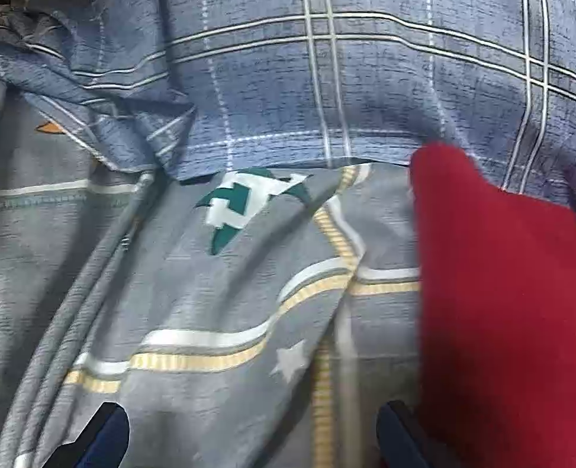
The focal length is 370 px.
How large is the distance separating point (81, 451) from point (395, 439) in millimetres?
87

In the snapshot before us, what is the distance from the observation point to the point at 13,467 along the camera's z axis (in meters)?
0.101

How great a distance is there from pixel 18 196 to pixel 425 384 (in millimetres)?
238

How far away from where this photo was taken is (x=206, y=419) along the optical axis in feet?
0.405

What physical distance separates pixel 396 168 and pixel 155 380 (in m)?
0.198

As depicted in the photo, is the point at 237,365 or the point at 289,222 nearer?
the point at 237,365

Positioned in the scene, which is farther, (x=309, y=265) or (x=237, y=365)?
(x=309, y=265)

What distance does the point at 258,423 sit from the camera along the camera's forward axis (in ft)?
0.406

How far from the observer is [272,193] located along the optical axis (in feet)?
0.804

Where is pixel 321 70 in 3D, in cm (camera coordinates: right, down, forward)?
(2.4, -11.3, 23.7)

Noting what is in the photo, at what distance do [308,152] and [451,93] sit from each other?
11.3 centimetres

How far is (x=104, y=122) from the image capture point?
24.7 cm

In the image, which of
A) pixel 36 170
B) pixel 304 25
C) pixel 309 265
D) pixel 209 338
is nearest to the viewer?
pixel 209 338

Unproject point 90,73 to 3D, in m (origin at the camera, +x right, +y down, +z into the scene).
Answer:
(-0.141, -0.129, 0.233)

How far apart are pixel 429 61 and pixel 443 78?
1.5cm

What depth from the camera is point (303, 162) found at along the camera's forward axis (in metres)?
0.266

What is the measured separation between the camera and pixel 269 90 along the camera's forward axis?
254 millimetres

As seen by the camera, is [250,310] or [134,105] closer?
[250,310]

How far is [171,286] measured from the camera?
17.8 centimetres

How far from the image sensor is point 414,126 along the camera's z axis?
23.9 cm

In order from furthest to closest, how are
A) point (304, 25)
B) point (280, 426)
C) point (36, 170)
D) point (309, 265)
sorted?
point (304, 25)
point (36, 170)
point (309, 265)
point (280, 426)

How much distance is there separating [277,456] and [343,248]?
0.335ft

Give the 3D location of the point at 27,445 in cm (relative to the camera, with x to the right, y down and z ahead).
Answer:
(-11.2, 8.7, 11.1)
